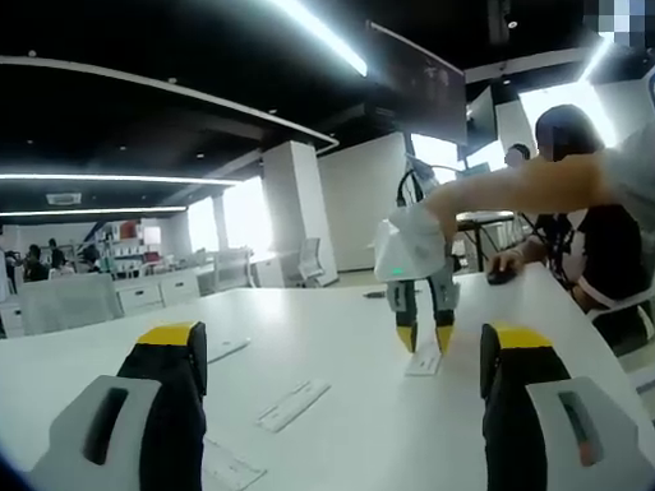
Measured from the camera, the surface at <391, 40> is 27.0 inches away.
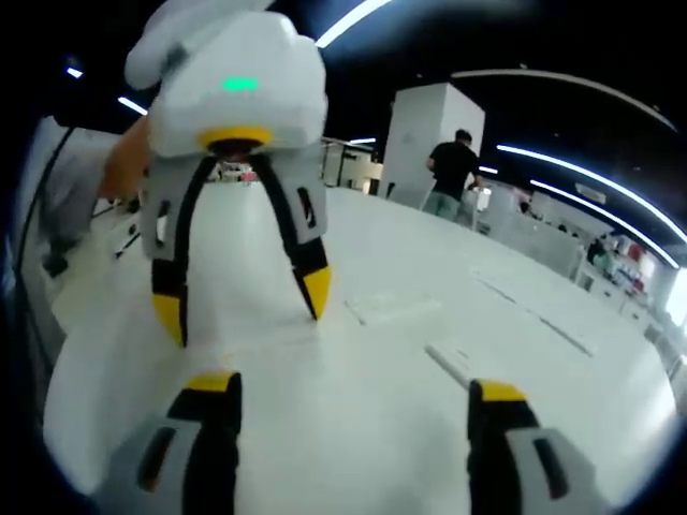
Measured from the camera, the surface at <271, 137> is 2.4 inches away.
